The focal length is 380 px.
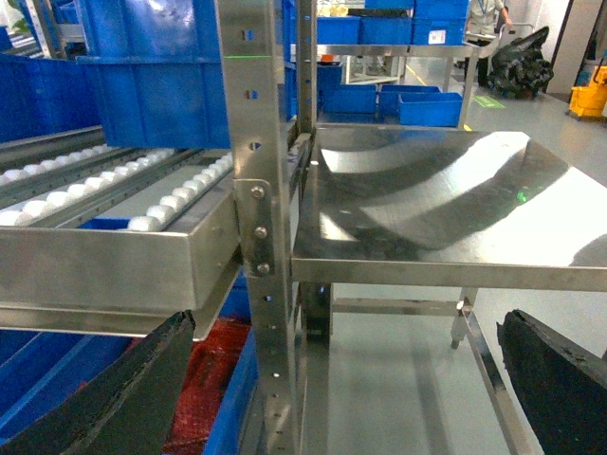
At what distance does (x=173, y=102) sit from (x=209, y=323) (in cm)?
55.5

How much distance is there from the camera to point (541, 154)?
0.85 m

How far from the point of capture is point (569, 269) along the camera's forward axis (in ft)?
1.58

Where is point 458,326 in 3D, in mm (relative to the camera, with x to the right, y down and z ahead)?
(532, 325, 1360)

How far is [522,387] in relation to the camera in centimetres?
9.1

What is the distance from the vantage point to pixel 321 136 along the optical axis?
3.272 feet

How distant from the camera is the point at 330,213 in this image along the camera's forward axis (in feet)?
2.03

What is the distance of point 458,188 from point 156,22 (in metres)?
0.63

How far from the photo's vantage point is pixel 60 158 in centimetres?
68.1

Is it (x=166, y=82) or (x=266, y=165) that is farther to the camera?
(x=166, y=82)

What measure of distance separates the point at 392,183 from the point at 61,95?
2.464 ft

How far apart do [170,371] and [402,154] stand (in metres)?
0.85

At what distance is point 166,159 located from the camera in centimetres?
74.4

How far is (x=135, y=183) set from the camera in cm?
63.3

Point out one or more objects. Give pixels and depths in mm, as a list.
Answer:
- upright post (254,190): 408 mm
- shiny steel table (446,199): 663 mm

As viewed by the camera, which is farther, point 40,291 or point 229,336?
point 229,336

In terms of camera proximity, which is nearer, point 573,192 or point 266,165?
point 266,165

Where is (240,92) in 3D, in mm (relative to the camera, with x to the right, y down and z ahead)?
(-66, -136, 359)
